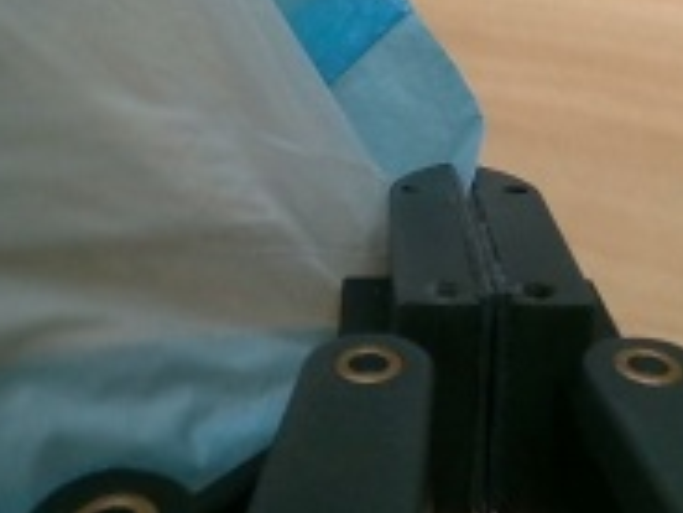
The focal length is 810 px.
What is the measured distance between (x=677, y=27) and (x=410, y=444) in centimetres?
22.7

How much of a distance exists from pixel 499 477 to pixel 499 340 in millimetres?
14

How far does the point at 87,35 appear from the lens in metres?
0.110

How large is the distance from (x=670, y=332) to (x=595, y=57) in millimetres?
100

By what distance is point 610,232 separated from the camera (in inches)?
8.26

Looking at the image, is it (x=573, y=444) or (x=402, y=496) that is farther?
(x=573, y=444)

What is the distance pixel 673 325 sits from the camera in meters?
0.191

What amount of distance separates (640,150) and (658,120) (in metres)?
0.012

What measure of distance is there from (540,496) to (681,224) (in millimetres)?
145

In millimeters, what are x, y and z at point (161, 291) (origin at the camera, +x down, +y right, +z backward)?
(5, -25, -117)

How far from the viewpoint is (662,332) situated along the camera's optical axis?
0.190 meters

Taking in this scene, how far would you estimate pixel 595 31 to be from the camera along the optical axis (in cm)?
25.4

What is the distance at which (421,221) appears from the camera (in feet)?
0.320

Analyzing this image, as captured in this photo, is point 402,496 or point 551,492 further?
point 551,492

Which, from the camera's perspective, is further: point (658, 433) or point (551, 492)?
point (551, 492)

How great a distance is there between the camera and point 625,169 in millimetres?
220

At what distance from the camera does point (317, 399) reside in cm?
6.7

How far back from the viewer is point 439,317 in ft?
0.261

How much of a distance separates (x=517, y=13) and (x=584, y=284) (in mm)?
210

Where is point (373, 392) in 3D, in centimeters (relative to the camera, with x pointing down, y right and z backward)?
(1.1, 0.3, -6.8)

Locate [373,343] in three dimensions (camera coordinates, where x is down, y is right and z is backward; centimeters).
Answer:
(0.8, 0.3, -7.4)
